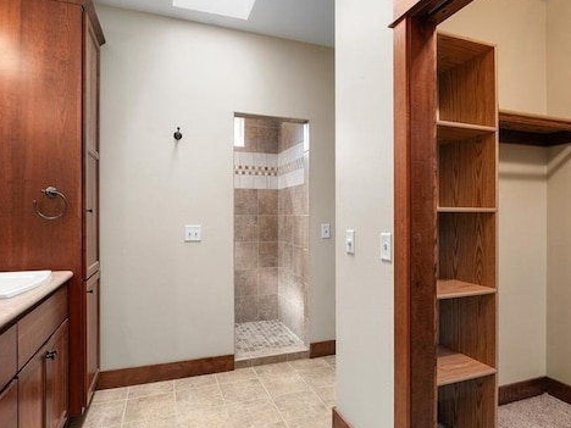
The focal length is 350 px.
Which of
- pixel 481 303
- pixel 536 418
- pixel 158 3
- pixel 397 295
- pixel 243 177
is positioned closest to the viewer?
pixel 397 295

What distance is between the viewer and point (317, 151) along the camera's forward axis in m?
3.13

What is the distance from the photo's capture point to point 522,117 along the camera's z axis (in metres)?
1.98

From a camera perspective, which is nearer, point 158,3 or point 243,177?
point 158,3

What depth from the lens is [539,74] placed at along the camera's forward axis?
94.9 inches

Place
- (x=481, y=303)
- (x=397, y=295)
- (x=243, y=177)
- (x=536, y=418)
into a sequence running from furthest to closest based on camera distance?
1. (x=243, y=177)
2. (x=536, y=418)
3. (x=481, y=303)
4. (x=397, y=295)

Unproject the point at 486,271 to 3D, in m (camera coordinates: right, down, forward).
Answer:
(1.02, 0.29, 1.75)

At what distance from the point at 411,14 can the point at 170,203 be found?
2.08 m

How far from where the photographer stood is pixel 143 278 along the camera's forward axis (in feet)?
8.71

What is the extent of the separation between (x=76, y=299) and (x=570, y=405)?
3157 mm

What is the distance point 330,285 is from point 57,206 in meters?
2.14

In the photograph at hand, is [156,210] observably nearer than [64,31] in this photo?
No

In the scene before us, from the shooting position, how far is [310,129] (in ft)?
10.2

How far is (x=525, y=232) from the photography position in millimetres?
2353

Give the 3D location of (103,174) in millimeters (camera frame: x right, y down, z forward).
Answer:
(-1316, -284, 2570)

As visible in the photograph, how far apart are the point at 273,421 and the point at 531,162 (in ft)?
7.89

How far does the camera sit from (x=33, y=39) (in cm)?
194

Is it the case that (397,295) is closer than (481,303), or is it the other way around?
(397,295)

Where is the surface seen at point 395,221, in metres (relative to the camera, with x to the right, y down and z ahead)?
(0.46, 0.03, 1.43)

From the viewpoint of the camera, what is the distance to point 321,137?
314 centimetres

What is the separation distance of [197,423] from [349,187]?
1657 millimetres

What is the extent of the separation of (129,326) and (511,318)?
106 inches

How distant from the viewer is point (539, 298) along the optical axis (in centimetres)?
240
